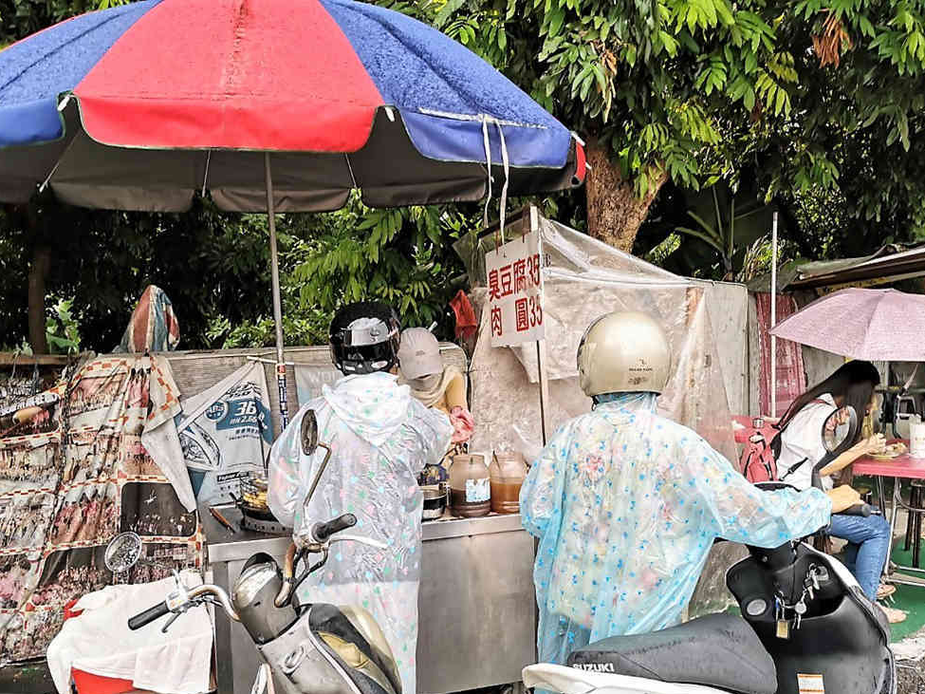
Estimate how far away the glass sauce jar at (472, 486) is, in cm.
368.8
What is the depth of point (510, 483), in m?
3.754
